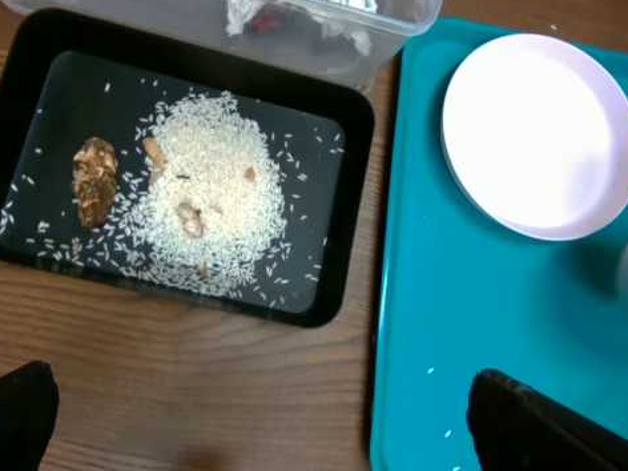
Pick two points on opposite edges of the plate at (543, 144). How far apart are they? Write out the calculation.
Real span ≈ 18.7 cm
Edge pixels: (464, 61), (618, 215)
Span in the image = √((618 − 464)² + (215 − 61)²) = 218 px
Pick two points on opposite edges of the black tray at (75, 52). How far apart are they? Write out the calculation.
Real span ≈ 18.7 cm
Edge pixels: (139, 288), (199, 48)
Span in the image = √((199 − 139)² + (288 − 48)²) = 247 px
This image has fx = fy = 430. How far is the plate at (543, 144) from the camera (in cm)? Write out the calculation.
Distance = focal length × real span / span in the image = 430 × 18.7 / 218 = 36.9 cm
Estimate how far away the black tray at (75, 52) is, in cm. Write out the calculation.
Distance = focal length × real span / span in the image = 430 × 18.7 / 247 = 32.6 cm
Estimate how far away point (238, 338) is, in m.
0.332
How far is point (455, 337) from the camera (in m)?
0.352
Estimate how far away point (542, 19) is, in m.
0.417
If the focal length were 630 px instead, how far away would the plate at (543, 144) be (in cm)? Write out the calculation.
Distance = focal length × real span / span in the image = 630 × 18.7 / 218 = 54.0 cm
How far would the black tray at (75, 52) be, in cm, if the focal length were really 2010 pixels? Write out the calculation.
Distance = focal length × real span / span in the image = 2010 × 18.7 / 247 = 152.2 cm
